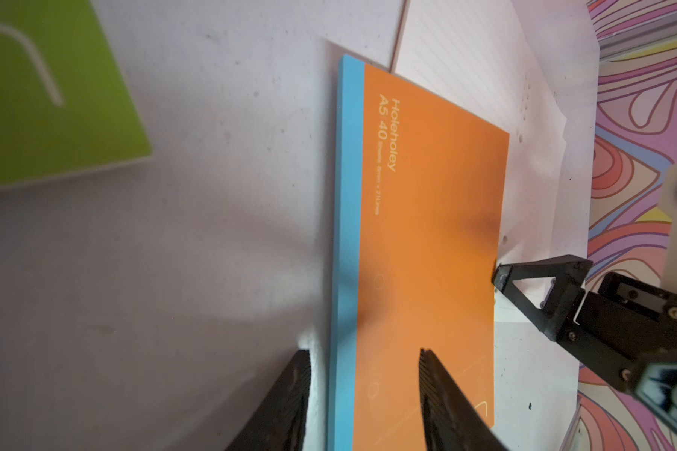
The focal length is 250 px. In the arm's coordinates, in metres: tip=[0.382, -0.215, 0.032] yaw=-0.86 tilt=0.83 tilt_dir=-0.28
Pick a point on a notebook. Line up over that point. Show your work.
Notebook: pixel (419, 155)
Going straight down, the gripper lands at: (341, 350)
Error right in the image ~ 0.048 m
Error up in the image ~ 0.080 m
Image right, in the arm's axes = (cos(yaw), sin(yaw)) = (cos(-0.86), sin(-0.86)) = (0.652, -0.758)
Image up, in the arm's axes = (-sin(yaw), cos(yaw)) = (0.758, 0.652)
Move = error right * image right + error up * image up = 0.048 * (0.652, -0.758) + 0.080 * (0.758, 0.652) = (0.092, 0.016) m
Goal = tip + move = (0.382, -0.215) + (0.092, 0.016) = (0.474, -0.199) m
Distance to move = sqrt(0.092**2 + 0.016**2) = 0.093 m
Lined up to begin with (within 0.02 m)? 0.093 >= 0.02, so no
